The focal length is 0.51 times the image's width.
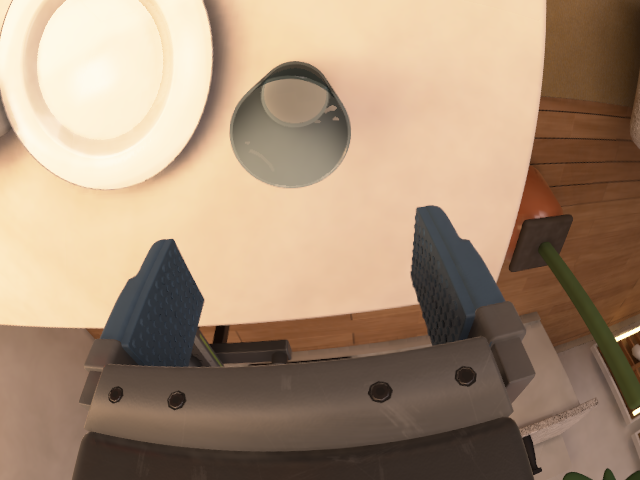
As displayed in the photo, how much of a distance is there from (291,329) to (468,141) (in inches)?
73.66

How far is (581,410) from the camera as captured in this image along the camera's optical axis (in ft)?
4.44

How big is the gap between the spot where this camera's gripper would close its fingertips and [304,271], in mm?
275

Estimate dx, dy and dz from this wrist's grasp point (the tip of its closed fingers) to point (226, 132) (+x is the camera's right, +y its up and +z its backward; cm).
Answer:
(-7.9, 11.0, -15.7)

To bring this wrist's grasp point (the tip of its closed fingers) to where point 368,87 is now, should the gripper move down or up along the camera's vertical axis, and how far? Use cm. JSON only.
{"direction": "up", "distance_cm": 14.4}

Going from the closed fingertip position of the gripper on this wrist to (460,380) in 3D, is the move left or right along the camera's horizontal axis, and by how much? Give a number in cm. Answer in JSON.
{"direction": "right", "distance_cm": 3.7}

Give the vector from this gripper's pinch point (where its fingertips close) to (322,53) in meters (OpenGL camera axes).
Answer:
(0.011, 0.167, -0.115)

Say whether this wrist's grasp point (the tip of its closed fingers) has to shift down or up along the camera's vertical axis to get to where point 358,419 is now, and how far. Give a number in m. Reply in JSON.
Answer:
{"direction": "down", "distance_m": 0.026}

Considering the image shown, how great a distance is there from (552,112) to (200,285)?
1.58 metres

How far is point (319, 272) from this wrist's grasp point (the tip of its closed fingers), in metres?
0.28

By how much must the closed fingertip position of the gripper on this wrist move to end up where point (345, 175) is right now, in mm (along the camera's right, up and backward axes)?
(35, 73, -192)

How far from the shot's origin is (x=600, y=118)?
1140 millimetres

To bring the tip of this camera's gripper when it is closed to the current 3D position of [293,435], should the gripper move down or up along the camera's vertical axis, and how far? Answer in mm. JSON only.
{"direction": "down", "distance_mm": 29}

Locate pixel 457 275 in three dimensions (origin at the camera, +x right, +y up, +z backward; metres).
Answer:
(0.040, -0.010, -0.088)

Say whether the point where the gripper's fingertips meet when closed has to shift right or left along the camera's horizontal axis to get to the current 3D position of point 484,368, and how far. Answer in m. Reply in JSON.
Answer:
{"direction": "right", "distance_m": 0.043}

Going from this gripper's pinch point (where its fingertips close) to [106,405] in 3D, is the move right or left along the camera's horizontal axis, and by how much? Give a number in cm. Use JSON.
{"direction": "left", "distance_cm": 4.1}

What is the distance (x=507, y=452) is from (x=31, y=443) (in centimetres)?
250.1

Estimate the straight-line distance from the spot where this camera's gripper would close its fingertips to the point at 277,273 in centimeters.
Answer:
27.9

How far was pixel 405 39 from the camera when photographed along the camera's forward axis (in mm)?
238

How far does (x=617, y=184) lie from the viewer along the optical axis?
1.39m
